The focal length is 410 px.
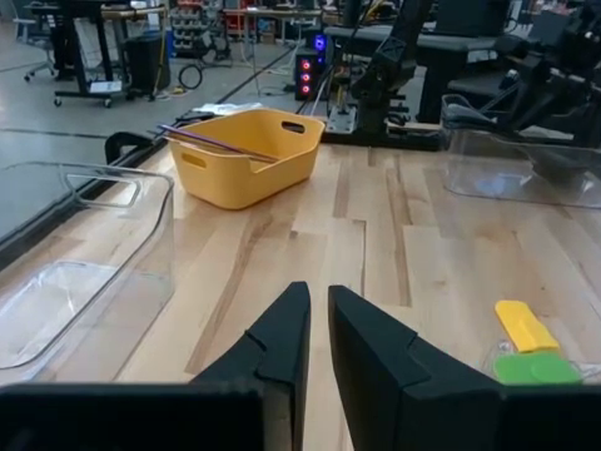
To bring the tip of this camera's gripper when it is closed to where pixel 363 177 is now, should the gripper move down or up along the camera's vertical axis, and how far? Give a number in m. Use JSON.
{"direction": "up", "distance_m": 0.093}

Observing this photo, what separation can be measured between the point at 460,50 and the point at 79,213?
3.319ft

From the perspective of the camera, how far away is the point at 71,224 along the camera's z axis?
1.534 feet

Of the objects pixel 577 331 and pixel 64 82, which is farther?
pixel 64 82

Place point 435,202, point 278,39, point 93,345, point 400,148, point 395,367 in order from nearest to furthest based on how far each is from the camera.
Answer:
point 395,367 → point 93,345 → point 435,202 → point 400,148 → point 278,39

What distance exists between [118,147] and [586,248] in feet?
2.318

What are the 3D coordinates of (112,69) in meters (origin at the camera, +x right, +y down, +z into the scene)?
(-1.697, -1.404, 3.557)

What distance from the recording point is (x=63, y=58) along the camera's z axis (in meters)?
3.528

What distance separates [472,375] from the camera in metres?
0.061

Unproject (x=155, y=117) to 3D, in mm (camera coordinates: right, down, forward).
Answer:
(-1142, -855, 3143)

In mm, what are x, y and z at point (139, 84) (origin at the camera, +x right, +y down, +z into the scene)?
(-1449, -1268, 3574)

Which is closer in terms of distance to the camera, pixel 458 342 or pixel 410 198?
pixel 458 342

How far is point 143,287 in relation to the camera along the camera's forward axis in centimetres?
38.3

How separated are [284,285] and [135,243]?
17.5 centimetres

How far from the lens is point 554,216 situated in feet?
1.807

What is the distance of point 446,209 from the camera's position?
0.547m

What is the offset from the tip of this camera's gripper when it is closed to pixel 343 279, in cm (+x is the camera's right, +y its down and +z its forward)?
(3.8, 3.5, 30.0)

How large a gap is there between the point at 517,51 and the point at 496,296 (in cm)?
33.3

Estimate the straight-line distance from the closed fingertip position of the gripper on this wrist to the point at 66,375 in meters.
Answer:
0.284

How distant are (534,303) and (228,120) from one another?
47.6 centimetres

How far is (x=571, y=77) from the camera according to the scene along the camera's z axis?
19.88 inches

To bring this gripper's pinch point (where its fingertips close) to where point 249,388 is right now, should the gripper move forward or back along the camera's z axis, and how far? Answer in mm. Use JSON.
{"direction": "back", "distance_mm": 75}

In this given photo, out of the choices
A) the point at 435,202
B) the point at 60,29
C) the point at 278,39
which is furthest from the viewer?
the point at 278,39

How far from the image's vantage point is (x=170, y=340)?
0.333 metres

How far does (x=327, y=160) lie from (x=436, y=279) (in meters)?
0.325

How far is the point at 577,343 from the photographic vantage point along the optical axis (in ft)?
1.116

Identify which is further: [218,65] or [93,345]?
[218,65]
